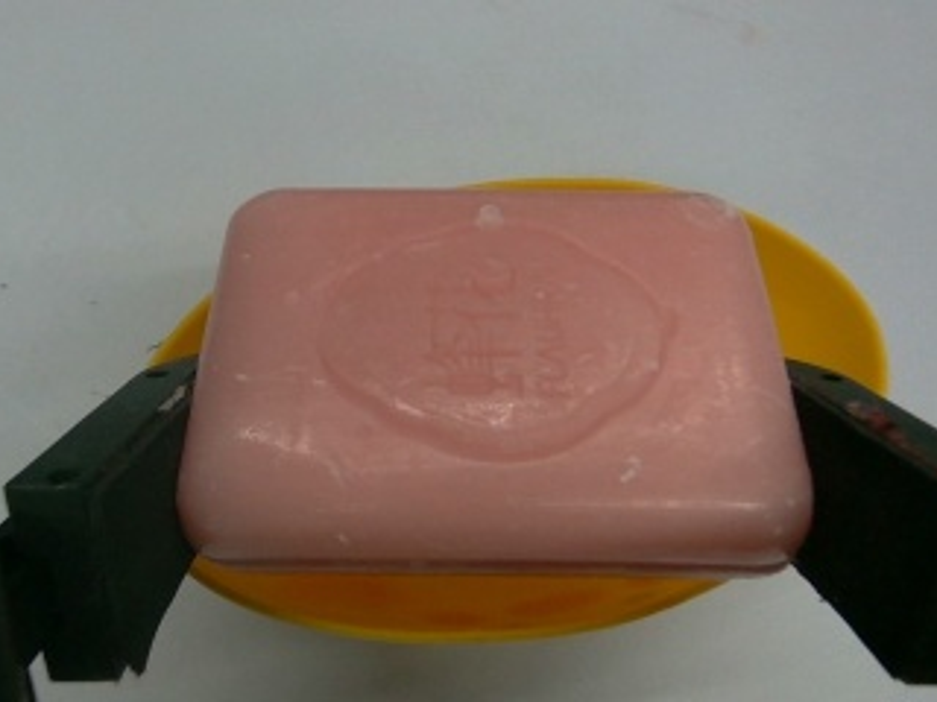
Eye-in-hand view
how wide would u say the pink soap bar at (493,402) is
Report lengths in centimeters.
4.9 cm.
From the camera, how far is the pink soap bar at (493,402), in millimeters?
74 mm.
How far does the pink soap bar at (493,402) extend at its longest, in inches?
2.8 in.
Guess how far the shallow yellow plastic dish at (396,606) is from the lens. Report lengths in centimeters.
9.9 cm.
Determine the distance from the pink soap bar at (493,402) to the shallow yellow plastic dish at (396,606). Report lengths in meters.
0.044 m.
